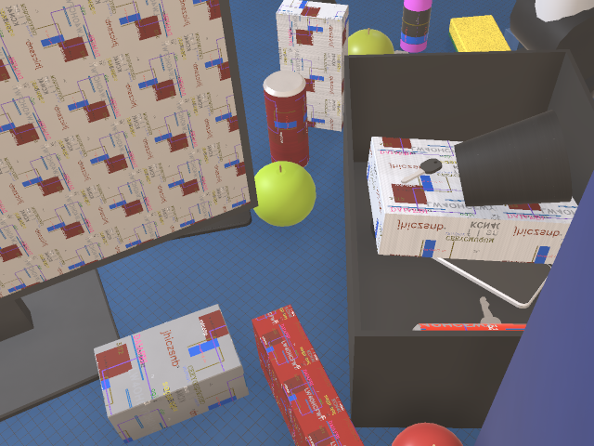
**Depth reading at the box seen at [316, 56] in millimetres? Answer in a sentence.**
The depth is 801 mm.

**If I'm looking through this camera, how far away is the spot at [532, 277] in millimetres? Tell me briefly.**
About 684 mm from the camera.

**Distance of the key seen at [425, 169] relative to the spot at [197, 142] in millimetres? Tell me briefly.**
Roughly 241 mm.

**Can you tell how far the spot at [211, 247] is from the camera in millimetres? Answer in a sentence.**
It's about 752 mm away.

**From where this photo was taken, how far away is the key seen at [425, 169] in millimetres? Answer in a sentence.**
The key seen at [425, 169] sits about 644 mm away.

